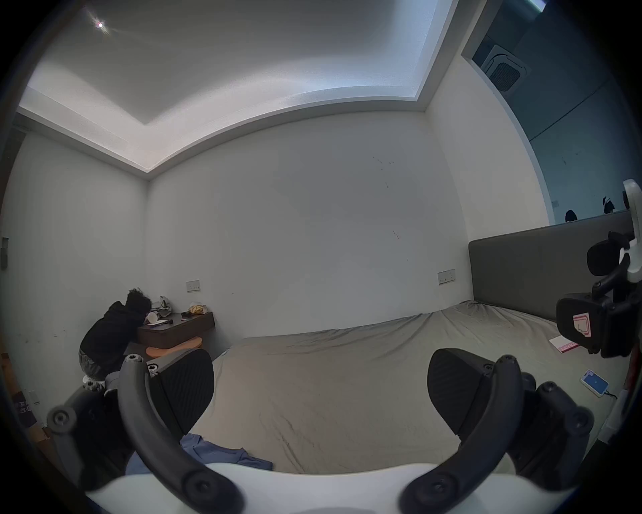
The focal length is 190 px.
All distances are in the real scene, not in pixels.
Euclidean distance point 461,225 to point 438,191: 0.35 m.
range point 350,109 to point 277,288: 1.72 m.
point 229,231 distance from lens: 1.48 m.
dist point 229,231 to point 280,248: 0.49 m.
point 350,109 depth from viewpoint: 1.39 m.
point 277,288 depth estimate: 1.43 m.
